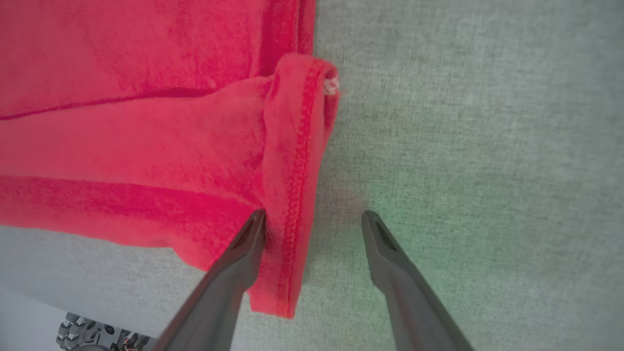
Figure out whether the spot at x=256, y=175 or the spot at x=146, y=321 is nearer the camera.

The spot at x=256, y=175.

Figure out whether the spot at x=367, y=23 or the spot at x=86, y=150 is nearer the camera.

The spot at x=367, y=23.

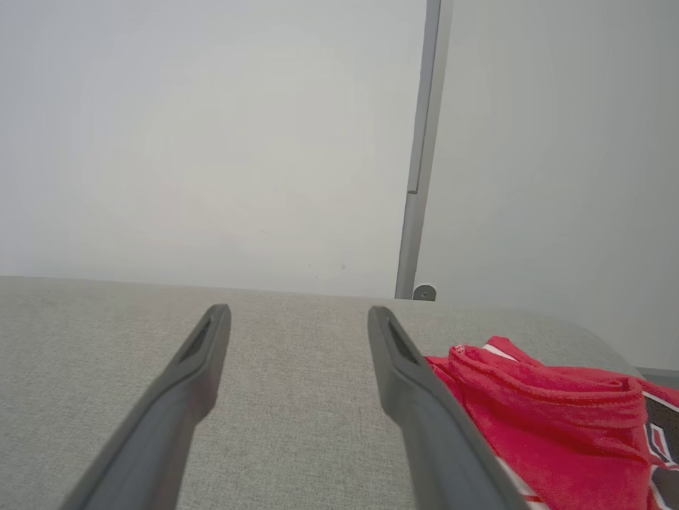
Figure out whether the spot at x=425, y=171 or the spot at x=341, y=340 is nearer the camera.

The spot at x=341, y=340.

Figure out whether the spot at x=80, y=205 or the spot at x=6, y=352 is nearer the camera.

The spot at x=6, y=352.

